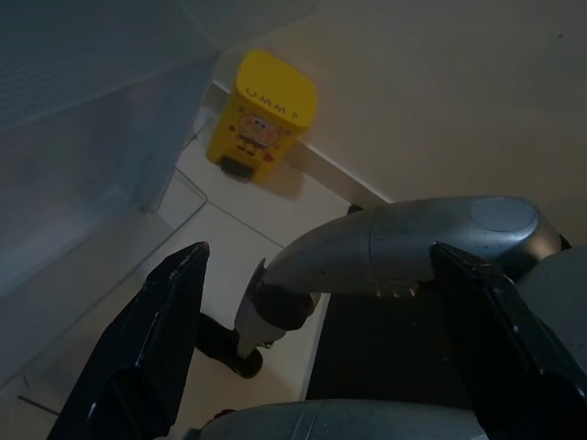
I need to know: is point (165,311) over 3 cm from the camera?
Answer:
yes
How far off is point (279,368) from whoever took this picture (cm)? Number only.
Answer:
83.5
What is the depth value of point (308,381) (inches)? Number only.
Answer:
33.5
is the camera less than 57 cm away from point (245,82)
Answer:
no
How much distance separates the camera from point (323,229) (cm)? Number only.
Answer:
43.5
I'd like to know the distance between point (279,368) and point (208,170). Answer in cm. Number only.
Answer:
57.2
